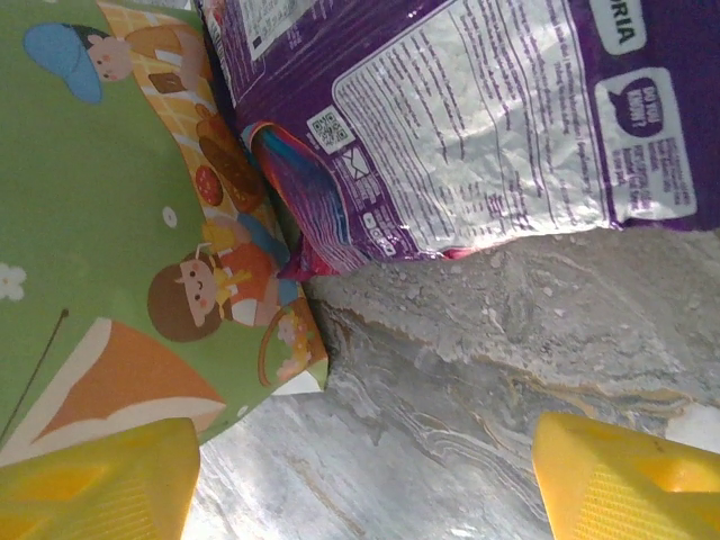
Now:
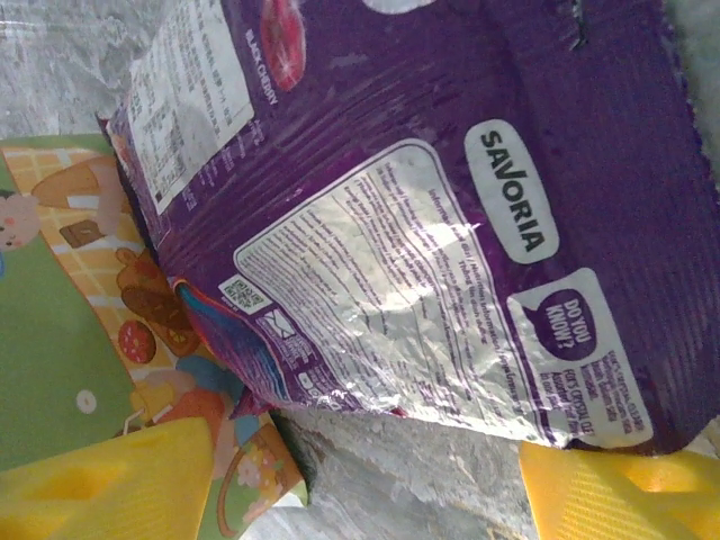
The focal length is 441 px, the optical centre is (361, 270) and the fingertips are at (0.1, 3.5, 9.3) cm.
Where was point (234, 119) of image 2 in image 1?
out of view
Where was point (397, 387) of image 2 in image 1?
[457, 221]
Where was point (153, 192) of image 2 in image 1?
[251, 39]
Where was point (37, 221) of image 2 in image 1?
[130, 63]
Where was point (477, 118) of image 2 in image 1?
out of view
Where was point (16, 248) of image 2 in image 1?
[112, 80]
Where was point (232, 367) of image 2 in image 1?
[299, 211]
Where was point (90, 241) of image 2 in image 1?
[174, 91]
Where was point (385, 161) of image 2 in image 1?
out of view
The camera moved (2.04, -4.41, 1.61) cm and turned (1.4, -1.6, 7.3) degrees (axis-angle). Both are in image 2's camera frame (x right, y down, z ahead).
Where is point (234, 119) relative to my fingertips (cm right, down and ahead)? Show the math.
In image 1: out of view, so can't triangulate
Estimated depth ≈ 9.3 cm
Right of the camera = (x - centre x) × depth / focal length = (234 - 361) × 9.3 / 441 = -2.7 cm
Down from the camera = (y - centre y) × depth / focal length = (119 - 270) × 9.3 / 441 = -3.2 cm
From the fingertips = (right, down, depth) - fingertips = (-2.7, -3.2, 9.3) - (0.1, 3.5, 9.3) = (-2.8, -6.7, 0.0) cm
Between the fingers? no
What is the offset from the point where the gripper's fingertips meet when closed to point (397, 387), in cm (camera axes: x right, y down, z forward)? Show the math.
In image 1: (457, 221)
Lens distortion: small
With the camera's turn undone = (457, 221) rotated by (-1.4, 1.6, -7.3) degrees = (463, 219)
Shift in y = 219 - 387 = -168 px
Pixels from centre = 219 - 270 = -51 px
Depth = (focal length × move down - pixels from centre × move ahead) / shift = (441 × (-4.41) - (-51) × 1.61) / (-168) = (-1944.81 - (-82.11)) / (-168) = -1862.7 / (-168) = 11.1 cm
Right of the camera = (x - centre x) × depth / focal length = (397 - 361) × 11.1 / 441 = 0.9 cm
Down from the camera = (y - centre y) × depth / focal length = (387 - 270) × 11.1 / 441 = 2.9 cm
From the fingertips = (right, down, depth) - fingertips = (0.9, 2.9, 11.1) - (0.1, 3.5, 9.3) = (0.8, -0.6, 1.8) cm
Between the fingers? no
